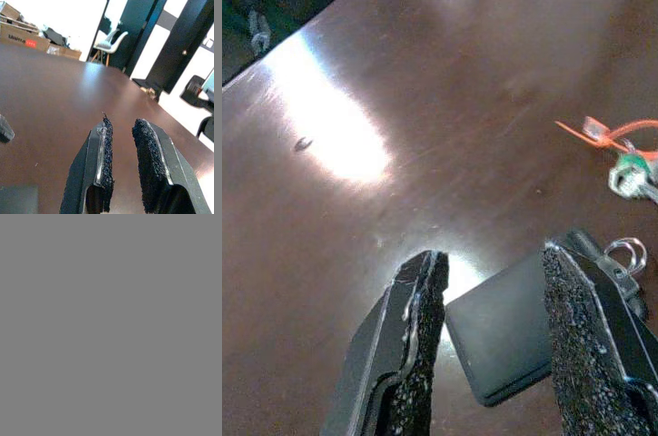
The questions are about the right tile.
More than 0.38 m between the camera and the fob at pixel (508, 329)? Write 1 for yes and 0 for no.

0

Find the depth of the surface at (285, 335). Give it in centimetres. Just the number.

27.7

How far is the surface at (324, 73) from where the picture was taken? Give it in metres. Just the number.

0.461

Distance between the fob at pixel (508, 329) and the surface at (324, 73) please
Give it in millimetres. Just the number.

395

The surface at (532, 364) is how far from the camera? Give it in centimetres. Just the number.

19.2

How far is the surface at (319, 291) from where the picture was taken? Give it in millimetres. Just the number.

286

